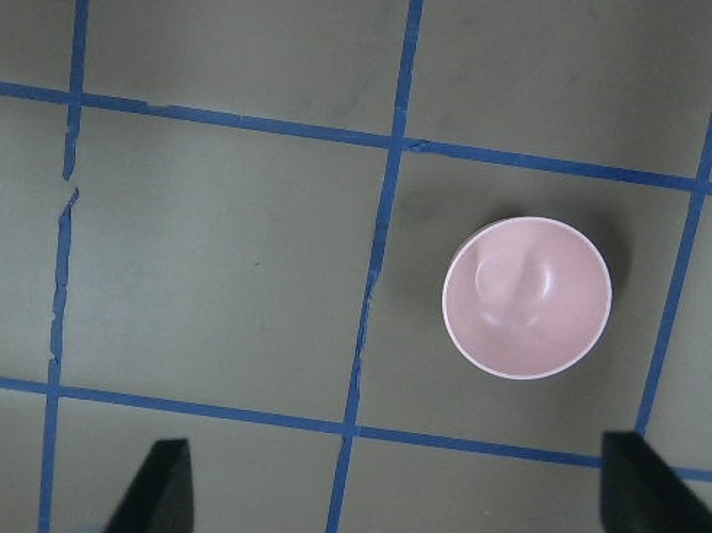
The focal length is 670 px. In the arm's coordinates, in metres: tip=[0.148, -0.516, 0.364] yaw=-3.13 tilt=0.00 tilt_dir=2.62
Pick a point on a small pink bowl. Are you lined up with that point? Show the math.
Small pink bowl: pixel (528, 283)
Spot straight below the gripper: (360, 233)
Gap right in the image ≈ 0.132 m
Gap up in the image ≈ -0.043 m
Image right, in the arm's axes = (cos(yaw), sin(yaw)) = (cos(-3.13), sin(-3.13)) = (-1.000, -0.012)
Image up, in the arm's axes = (-sin(yaw), cos(yaw)) = (0.012, -1.000)
Move = gap right × image right + gap up × image up = 0.132 × (-1.000, -0.012) + (-0.043) × (0.012, -1.000) = (-0.133, 0.041) m
New position = tip + move = (0.148, -0.516) + (-0.133, 0.041) = (0.015, -0.475) m
Distance to move = √((-0.133)² + 0.041²) = 0.139 m
Lined up (within 0.02 m)? 0.139 ≥ 0.02, so no
